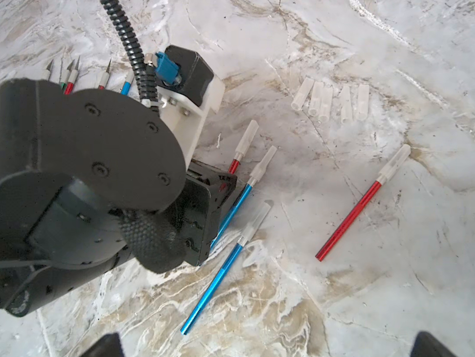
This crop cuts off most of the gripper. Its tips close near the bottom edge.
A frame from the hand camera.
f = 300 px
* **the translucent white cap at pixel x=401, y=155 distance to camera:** 30.0 cm
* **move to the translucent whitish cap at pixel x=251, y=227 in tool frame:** left 1.8 cm, down 8.7 cm, forward 18.8 cm
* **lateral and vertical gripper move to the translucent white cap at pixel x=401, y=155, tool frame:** right 13.3 cm, down 2.5 cm
